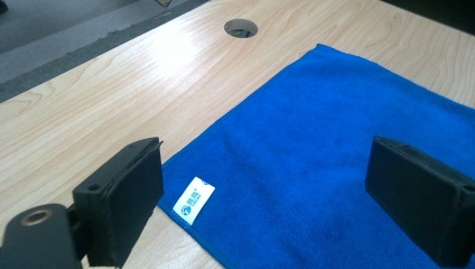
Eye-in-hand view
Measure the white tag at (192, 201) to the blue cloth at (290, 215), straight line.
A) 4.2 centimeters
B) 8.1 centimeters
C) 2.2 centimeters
B
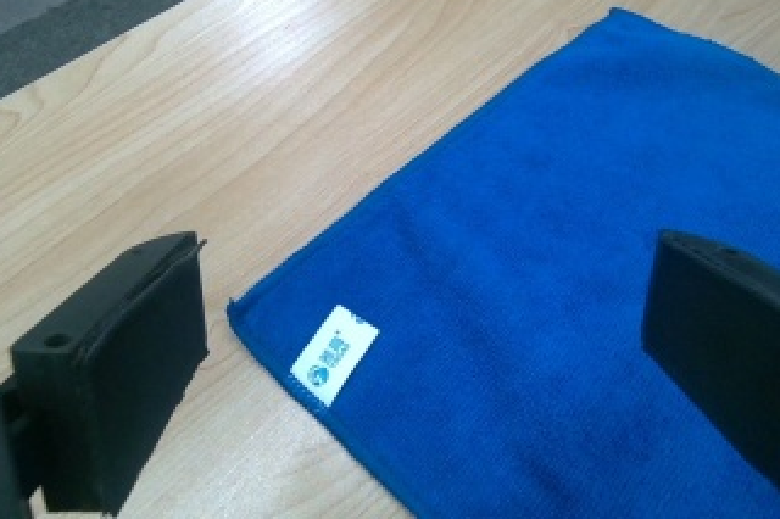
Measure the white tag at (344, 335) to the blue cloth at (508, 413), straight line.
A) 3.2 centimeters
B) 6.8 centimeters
B
